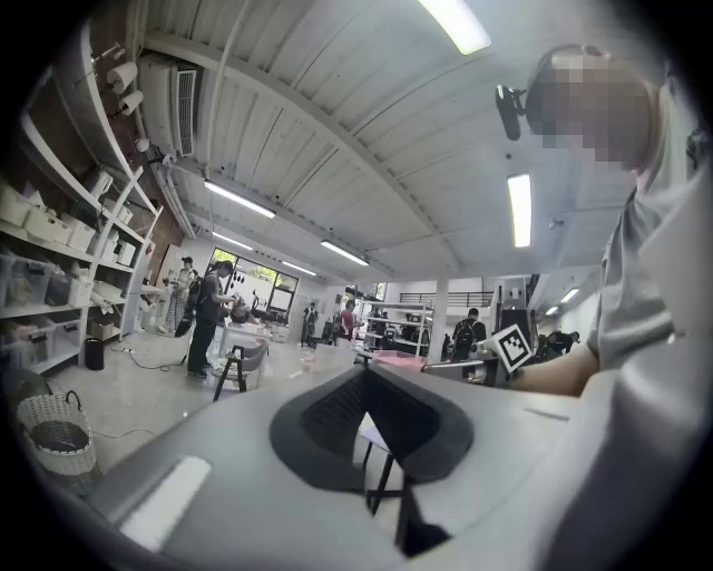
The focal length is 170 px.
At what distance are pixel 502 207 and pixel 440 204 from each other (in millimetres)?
844

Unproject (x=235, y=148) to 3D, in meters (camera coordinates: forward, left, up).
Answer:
(1.532, 1.616, 1.767)

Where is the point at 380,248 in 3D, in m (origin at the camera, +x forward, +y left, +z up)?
(3.578, -0.446, 0.787)

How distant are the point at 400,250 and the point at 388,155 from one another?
7.144 ft

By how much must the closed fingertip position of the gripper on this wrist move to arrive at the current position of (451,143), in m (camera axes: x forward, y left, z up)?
(1.078, -0.855, 1.382)

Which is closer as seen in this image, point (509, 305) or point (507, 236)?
point (507, 236)

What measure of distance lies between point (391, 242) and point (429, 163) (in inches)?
72.90

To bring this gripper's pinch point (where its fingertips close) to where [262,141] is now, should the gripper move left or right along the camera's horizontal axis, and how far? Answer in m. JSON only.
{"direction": "left", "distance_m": 1.153}

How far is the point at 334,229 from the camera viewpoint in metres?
3.231

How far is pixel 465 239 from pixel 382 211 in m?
1.495

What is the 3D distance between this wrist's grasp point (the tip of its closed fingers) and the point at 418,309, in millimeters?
4044

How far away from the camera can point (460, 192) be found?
5.621 feet

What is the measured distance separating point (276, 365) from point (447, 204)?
4065 mm

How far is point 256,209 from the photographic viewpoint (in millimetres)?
2243

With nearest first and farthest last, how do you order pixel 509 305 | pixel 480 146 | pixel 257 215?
pixel 480 146, pixel 257 215, pixel 509 305

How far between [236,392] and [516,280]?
10.710m

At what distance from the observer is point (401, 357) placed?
1224 mm

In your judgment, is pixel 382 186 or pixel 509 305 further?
pixel 509 305

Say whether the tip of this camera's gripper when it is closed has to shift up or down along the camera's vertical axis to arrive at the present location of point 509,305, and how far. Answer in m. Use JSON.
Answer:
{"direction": "down", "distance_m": 0.949}

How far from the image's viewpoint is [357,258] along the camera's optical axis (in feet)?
11.519

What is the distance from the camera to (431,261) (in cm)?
368.3

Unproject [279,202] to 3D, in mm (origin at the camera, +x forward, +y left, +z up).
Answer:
(2623, 1417, 1443)

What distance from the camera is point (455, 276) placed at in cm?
354.1

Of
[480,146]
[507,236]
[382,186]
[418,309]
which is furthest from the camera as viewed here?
[418,309]

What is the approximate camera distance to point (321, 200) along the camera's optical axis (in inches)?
95.82

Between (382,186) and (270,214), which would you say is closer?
(382,186)

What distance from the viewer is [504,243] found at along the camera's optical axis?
7.634ft
